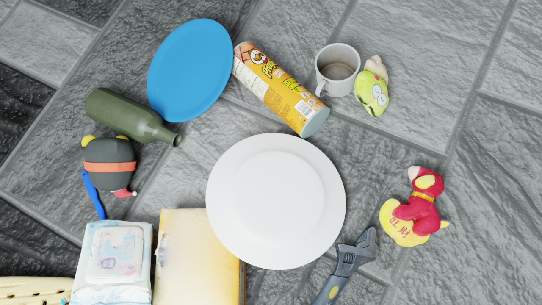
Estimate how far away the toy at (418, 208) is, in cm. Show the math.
Edges: (413, 165), (413, 246)
Actual span: about 13.5 cm
Span in the image = 246 - 165 = 81 px
Focal length: about 390 px
Distance = focal length * actual span / span in the image = 390 * 13.5 / 81 = 65.0 cm
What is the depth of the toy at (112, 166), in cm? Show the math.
Edges: (119, 135), (119, 198)
Actual span: about 12.0 cm
Span in the image = 198 - 135 = 63 px
Distance = focal length * actual span / span in the image = 390 * 12.0 / 63 = 74.3 cm
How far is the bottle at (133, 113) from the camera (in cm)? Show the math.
Edges: (87, 97), (180, 142)
Actual span: about 20.8 cm
Span in the image = sqrt((180 - 87)^2 + (142 - 97)^2) = 103 px
Distance = focal length * actual span / span in the image = 390 * 20.8 / 103 = 78.8 cm
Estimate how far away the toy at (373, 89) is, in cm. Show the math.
Edges: (371, 56), (375, 117)
Actual span: about 11.4 cm
Span in the image = sqrt((375 - 371)^2 + (117 - 56)^2) = 61 px
Distance = focal length * actual span / span in the image = 390 * 11.4 / 61 = 72.9 cm
